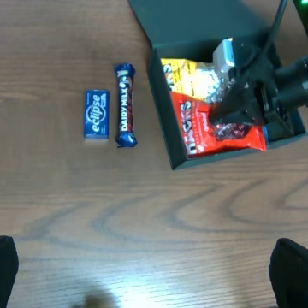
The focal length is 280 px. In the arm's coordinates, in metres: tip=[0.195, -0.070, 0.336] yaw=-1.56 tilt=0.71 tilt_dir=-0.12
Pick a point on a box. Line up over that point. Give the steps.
Box: pixel (167, 120)
Going straight down, the gripper lands at: (114, 230)
Offset right in the image ~ 0.077 m
Offset up in the image ~ 0.170 m
Image right, in the arm's axes = (cos(yaw), sin(yaw)) = (cos(-1.56), sin(-1.56)) = (0.011, -1.000)
Image up, in the arm's axes = (-sin(yaw), cos(yaw)) = (1.000, 0.011)
Move = offset right * image right + offset up * image up = 0.077 * (0.011, -1.000) + 0.170 * (1.000, 0.011) = (0.171, -0.075) m
Target = tip + move = (0.195, -0.070) + (0.171, -0.075) = (0.366, -0.145) m
Length of the move = sqrt(0.171**2 + (-0.075)**2) = 0.187 m
Lined up already (within 0.02 m)? 0.187 >= 0.02, so no
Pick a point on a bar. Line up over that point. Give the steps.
Bar: pixel (125, 104)
Going straight down, the gripper lands at: (114, 230)
Offset right in the image ~ 0.010 m
Offset up in the image ~ 0.196 m
Image right, in the arm's axes = (cos(yaw), sin(yaw)) = (cos(-1.56), sin(-1.56)) = (0.011, -1.000)
Image up, in the arm's axes = (-sin(yaw), cos(yaw)) = (1.000, 0.011)
Move = offset right * image right + offset up * image up = 0.010 * (0.011, -1.000) + 0.196 * (1.000, 0.011) = (0.196, -0.008) m
Target = tip + move = (0.195, -0.070) + (0.196, -0.008) = (0.391, -0.078) m
Length of the move = sqrt(0.196**2 + (-0.008)**2) = 0.196 m
Lined up already (within 0.02 m)? 0.196 >= 0.02, so no
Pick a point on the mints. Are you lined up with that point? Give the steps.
Mints: pixel (96, 115)
Going straight down, the gripper lands at: (114, 230)
Offset right in the image ~ -0.035 m
Offset up in the image ~ 0.179 m
Image right, in the arm's axes = (cos(yaw), sin(yaw)) = (cos(-1.56), sin(-1.56)) = (0.011, -1.000)
Image up, in the arm's axes = (-sin(yaw), cos(yaw)) = (1.000, 0.011)
Move = offset right * image right + offset up * image up = -0.035 * (0.011, -1.000) + 0.179 * (1.000, 0.011) = (0.179, 0.037) m
Target = tip + move = (0.195, -0.070) + (0.179, 0.037) = (0.374, -0.033) m
Length of the move = sqrt(0.179**2 + 0.037**2) = 0.183 m
Lined up (within 0.02 m)? 0.183 >= 0.02, so no
